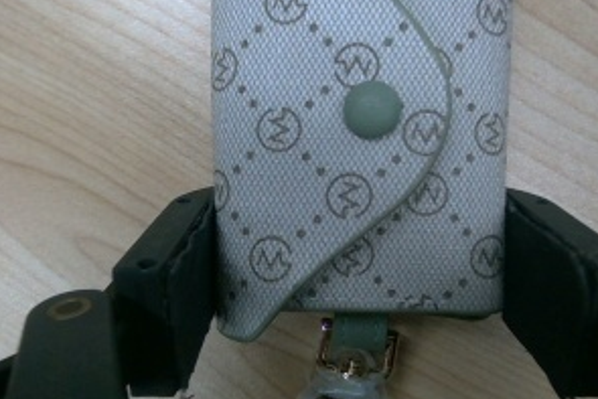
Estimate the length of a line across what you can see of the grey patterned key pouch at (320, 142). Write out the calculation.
True size ≈ 5.1 cm
Edge pixels: (215, 142), (503, 142)
Apparent size = 503 - 215 = 288 px
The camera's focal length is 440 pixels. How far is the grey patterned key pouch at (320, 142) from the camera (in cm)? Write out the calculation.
Distance from the camera = focal length × true size / apparent size = 440 × 5.1 / 288 = 7.8 cm
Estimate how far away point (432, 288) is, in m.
0.08
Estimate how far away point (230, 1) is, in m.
0.07
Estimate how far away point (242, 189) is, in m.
0.08
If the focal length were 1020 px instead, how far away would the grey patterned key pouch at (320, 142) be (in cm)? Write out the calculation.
Distance from the camera = focal length × true size / apparent size = 1020 × 5.1 / 288 = 18.1 cm
